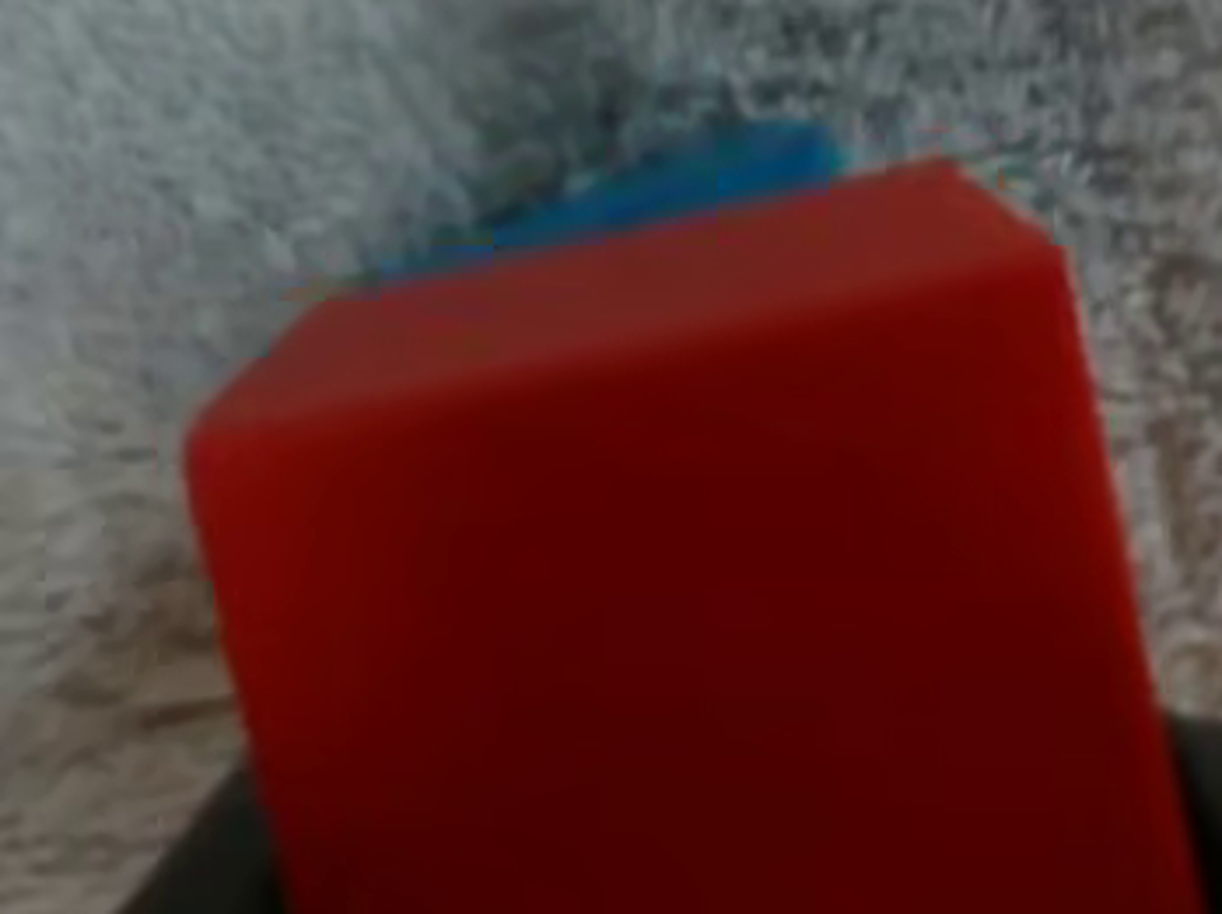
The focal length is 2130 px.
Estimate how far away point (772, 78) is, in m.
0.151
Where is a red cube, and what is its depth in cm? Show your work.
Location: (695, 607)
Edge pixels: (255, 759), (1132, 574)
Apparent span = √((1132 − 255)² + (759 − 574)²) = 896 px
True span ≈ 3.7 cm
Depth = focal length × true span / apparent span = 2130 × 3.7 / 896 = 8.8 cm
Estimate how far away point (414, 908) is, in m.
0.088
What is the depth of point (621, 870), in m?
0.087
